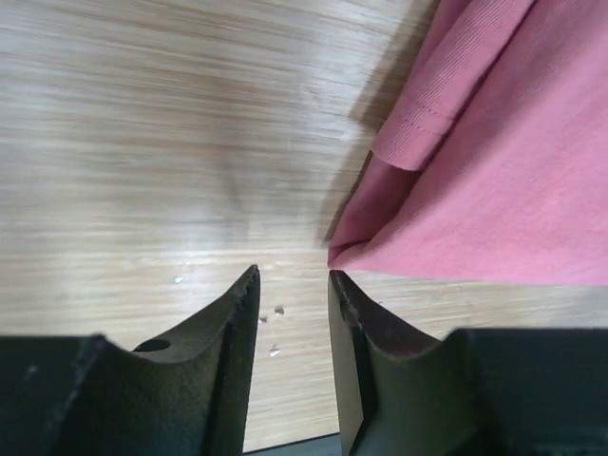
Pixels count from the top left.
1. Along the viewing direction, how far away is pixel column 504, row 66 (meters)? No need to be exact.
around 0.11 m
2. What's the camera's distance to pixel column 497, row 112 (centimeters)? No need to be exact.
around 11 cm
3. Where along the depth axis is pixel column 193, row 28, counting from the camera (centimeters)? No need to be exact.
around 10 cm
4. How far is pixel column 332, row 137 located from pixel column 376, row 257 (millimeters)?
around 55 mm
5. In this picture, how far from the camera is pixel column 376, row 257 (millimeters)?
around 157 mm
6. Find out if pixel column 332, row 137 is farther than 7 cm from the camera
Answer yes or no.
yes
